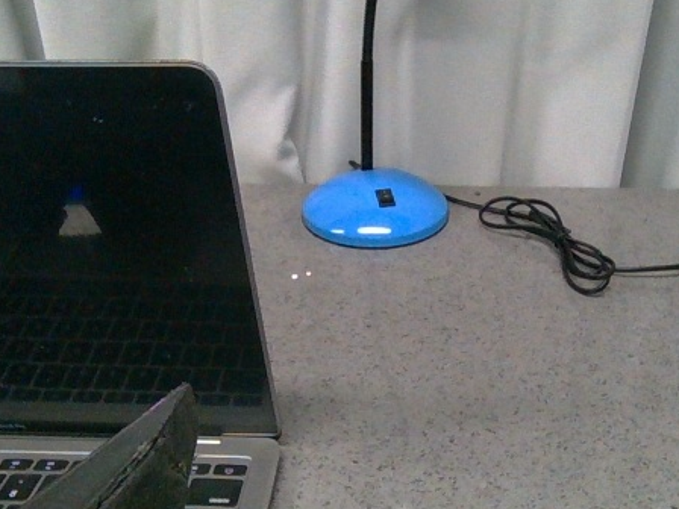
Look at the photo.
**Which one is more in the foreground, the spot at column 214, row 109 or the blue-based lamp @ column 375, row 209?**
It's the spot at column 214, row 109.

**Does the spot at column 214, row 284 fall at a range of less than 580 mm from the camera?**
Yes

**How much more depth does the spot at column 416, row 126 have than the spot at column 358, row 258?**
Looks like 101 mm.

**How far into the scene is the spot at column 429, row 47, counting from the camera?**
I'd estimate 588 mm.

**What is the distance between the blue-based lamp @ column 375, row 209 and the spot at column 214, row 109, measured point to point?**
I get 337 mm.

**How far is the spot at column 316, row 194 from where the picture was taken?**
Looks like 598 mm.

**Tell me the distance from the viewpoint to the spot at column 276, row 146.**
Roughly 646 mm from the viewpoint.

